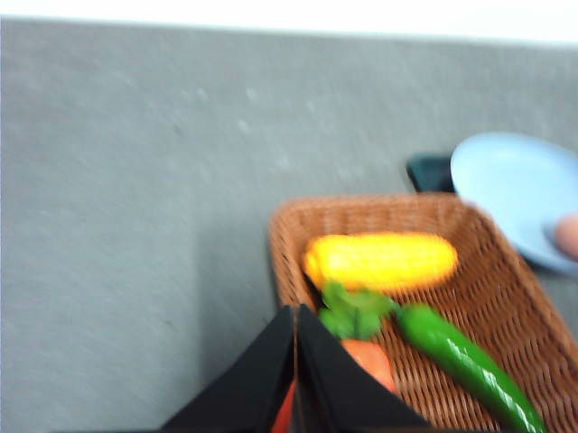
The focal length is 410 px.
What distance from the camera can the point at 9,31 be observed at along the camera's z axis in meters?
0.612

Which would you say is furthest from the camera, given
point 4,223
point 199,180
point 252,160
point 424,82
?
point 424,82

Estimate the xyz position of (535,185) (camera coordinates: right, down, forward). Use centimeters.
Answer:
(28.5, -3.7, 50.2)

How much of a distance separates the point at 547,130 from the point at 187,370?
1.953 feet

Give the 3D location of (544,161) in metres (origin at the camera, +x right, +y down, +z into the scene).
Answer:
(0.306, -0.068, 0.520)

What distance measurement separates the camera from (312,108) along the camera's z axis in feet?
1.881

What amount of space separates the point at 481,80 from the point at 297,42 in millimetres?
319

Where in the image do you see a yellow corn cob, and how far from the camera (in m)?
(380, 260), 0.320 m

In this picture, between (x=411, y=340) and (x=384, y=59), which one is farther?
(x=384, y=59)

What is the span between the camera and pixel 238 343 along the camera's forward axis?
0.322m

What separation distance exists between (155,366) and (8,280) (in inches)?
5.76

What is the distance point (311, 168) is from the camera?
0.483 metres

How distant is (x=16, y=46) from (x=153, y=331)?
0.516m

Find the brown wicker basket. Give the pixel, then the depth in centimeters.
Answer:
[506, 298], 32.8 centimeters

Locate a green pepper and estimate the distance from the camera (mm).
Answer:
(461, 361), 290 mm

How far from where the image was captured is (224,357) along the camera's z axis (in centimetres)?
31.3

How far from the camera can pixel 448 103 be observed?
631 mm

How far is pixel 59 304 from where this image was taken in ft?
1.064

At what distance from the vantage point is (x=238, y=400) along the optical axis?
0.249ft

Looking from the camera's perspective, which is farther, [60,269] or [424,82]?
[424,82]
